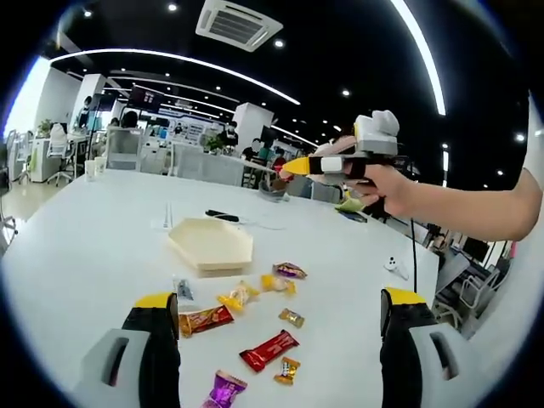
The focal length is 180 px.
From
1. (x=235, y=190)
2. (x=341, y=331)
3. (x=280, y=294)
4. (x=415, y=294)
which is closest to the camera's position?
(x=415, y=294)

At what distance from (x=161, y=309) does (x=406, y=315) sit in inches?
5.01

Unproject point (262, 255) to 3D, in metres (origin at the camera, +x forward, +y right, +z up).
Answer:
(0.467, -0.037, -0.123)

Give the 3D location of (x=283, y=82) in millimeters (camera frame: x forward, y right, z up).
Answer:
(3448, 176, 2970)

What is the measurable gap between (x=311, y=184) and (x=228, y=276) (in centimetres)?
143.6

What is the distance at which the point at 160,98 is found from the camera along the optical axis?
196.8cm

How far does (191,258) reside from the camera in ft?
1.020

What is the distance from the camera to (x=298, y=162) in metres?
0.269

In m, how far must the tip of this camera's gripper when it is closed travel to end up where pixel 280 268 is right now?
0.295

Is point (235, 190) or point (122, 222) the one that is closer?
point (122, 222)

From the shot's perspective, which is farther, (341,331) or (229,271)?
(229,271)

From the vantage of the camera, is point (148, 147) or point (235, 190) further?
point (148, 147)

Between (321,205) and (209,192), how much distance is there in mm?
949

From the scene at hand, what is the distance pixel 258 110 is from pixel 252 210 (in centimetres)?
528.7

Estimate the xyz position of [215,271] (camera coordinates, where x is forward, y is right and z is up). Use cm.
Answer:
(34.4, -12.6, -13.0)

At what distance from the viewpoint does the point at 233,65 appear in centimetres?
284.6

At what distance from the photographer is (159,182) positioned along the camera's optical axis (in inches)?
29.25

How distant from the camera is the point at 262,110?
200.74 inches

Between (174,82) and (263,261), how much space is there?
5.872 meters

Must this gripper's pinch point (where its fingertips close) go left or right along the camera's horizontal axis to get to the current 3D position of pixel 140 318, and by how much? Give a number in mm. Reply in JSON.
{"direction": "left", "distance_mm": 65}

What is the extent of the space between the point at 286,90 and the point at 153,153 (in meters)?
3.477

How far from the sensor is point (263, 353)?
18.8cm

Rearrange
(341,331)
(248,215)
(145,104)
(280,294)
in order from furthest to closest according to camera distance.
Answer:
1. (145,104)
2. (248,215)
3. (280,294)
4. (341,331)

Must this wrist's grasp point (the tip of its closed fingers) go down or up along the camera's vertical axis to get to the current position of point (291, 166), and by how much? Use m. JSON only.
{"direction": "up", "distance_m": 0.117}

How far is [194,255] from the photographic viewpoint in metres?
0.358

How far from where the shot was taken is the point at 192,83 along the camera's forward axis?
13.076ft

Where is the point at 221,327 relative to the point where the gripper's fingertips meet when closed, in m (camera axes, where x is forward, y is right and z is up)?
(0.097, -0.080, -0.129)
